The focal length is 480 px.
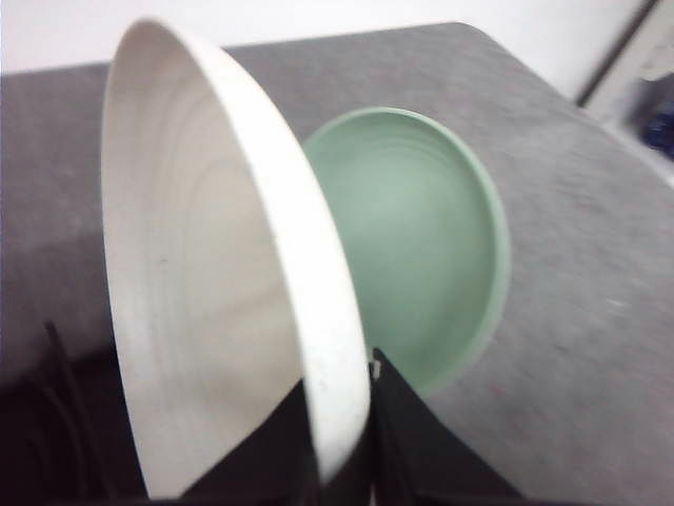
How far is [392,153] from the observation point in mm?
337

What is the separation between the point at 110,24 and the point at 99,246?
11.01 inches

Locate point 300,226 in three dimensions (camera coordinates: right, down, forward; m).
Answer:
(-0.009, -0.005, 0.082)

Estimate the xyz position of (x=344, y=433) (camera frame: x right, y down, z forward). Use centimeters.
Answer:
(-0.1, 3.2, 8.4)

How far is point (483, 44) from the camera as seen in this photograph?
826 millimetres

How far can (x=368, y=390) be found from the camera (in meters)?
0.089

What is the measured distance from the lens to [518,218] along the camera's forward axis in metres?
0.560

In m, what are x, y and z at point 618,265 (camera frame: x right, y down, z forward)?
(0.307, 0.015, 0.551)

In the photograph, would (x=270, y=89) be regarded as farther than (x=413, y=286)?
Yes

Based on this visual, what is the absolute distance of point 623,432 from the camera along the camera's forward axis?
1.367 ft

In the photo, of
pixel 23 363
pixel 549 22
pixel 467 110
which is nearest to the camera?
pixel 23 363

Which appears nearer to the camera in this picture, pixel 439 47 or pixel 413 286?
pixel 413 286

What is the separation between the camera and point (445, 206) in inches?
12.36

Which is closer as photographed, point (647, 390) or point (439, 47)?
point (647, 390)

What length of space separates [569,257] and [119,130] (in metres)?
0.485

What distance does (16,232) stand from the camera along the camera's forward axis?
0.391 metres

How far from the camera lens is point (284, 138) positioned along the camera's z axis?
0.305 ft

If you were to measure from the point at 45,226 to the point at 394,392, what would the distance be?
40.2 centimetres

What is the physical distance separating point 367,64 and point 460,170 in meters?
0.452

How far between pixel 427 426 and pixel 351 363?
1.9 centimetres

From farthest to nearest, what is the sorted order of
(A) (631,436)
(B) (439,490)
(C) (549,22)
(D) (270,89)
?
1. (C) (549,22)
2. (D) (270,89)
3. (A) (631,436)
4. (B) (439,490)

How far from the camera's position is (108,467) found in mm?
290

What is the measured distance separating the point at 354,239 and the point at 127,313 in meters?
0.175
